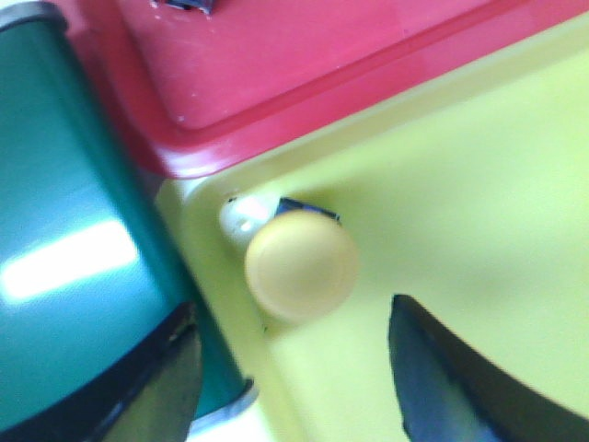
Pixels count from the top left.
What's the grasp width for the yellow button in centimetres? -> 3.7 cm
Which is further off, the yellow button or the red tray? -> The red tray
